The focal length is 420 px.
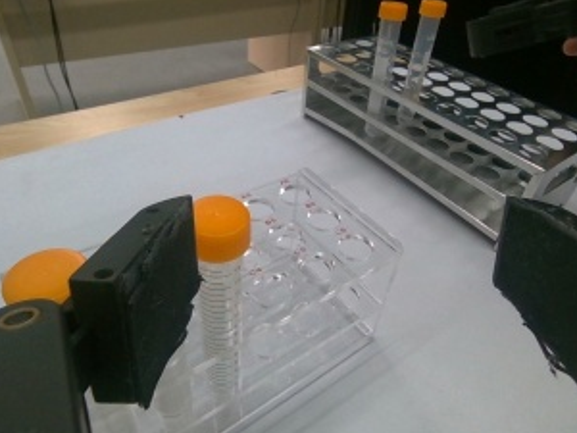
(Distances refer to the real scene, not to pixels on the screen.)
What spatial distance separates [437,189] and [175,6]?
55.82 inches

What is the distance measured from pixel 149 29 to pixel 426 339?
151.1 centimetres

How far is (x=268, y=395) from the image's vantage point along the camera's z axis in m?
0.21

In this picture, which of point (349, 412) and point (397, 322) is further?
point (397, 322)

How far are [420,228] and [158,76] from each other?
209.9cm

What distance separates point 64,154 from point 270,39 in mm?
1839

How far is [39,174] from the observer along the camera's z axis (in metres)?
0.34

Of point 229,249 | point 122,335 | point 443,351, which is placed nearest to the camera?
point 122,335

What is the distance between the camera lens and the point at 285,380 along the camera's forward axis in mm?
214

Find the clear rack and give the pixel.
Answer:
(320, 264)

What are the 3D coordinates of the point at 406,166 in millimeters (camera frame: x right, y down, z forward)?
(100, -42, 348)

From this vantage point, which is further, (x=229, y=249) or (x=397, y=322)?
(x=397, y=322)

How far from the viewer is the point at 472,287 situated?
27.4 centimetres

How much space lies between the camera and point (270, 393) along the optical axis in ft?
0.69

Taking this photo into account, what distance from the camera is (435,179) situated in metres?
0.33

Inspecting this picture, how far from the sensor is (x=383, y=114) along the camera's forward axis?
362mm

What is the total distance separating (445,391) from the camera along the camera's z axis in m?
0.22

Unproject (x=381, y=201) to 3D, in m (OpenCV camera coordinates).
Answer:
(0.077, -0.013, 0.340)
